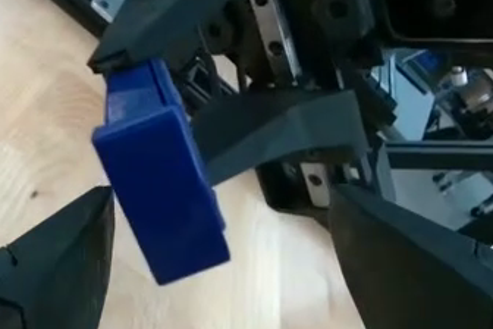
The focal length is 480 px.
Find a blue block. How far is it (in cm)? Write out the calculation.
Position in the image: (145, 144)
Opposite edges: (114, 188), (198, 158)
Size in the image = √((198 − 114)² + (188 − 158)²) = 89 px
Physical size ≈ 1.6 cm
Distance from the camera = focal length × physical size ÷ size in the image = 480 × 1.6 ÷ 89 = 8.6 cm
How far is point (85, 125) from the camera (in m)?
0.335
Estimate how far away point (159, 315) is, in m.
0.272
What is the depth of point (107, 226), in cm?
9.6
